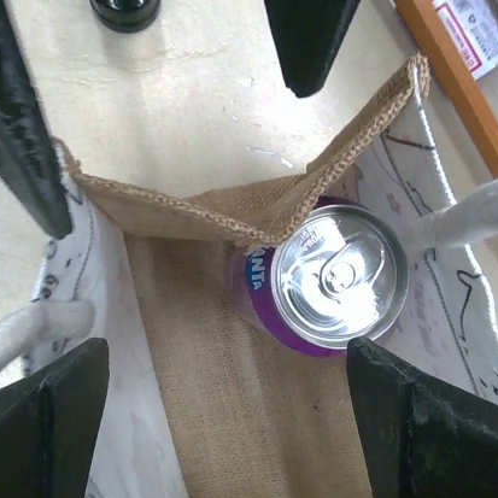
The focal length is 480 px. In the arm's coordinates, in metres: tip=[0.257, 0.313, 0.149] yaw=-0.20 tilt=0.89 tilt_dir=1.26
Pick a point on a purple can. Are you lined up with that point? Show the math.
Purple can: pixel (321, 289)
Going straight down, the gripper lands at: (200, 320)
Error right in the image ≈ 0.038 m
Error up in the image ≈ 0.017 m
Image right, in the arm's axes = (cos(yaw), sin(yaw)) = (cos(-0.20), sin(-0.20)) = (0.980, -0.199)
Image up, in the arm's axes = (-sin(yaw), cos(yaw)) = (0.199, 0.980)
Move = error right × image right + error up × image up = 0.038 × (0.980, -0.199) + 0.017 × (0.199, 0.980) = (0.041, 0.009) m
Target = tip + move = (0.257, 0.313) + (0.041, 0.009) = (0.298, 0.322) m
Length of the move = √(0.041² + 0.009²) = 0.042 m
Lined up (within 0.02 m)? 0.042 ≥ 0.02, so no
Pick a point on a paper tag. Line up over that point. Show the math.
Paper tag: pixel (484, 41)
Going straight down, the gripper lands at: (200, 320)
Error right in the image ≈ 0.168 m
Error up in the image ≈ 0.166 m
Image right, in the arm's axes = (cos(yaw), sin(yaw)) = (cos(-0.20), sin(-0.20)) = (0.980, -0.199)
Image up, in the arm's axes = (-sin(yaw), cos(yaw)) = (0.199, 0.980)
Move = error right × image right + error up × image up = 0.168 × (0.980, -0.199) + 0.166 × (0.199, 0.980) = (0.198, 0.129) m
Target = tip + move = (0.257, 0.313) + (0.198, 0.129) = (0.455, 0.442) m
Length of the move = √(0.198² + 0.129²) = 0.236 m
Lined up to begin with (within 0.02 m)? 0.236 ≥ 0.02, so no
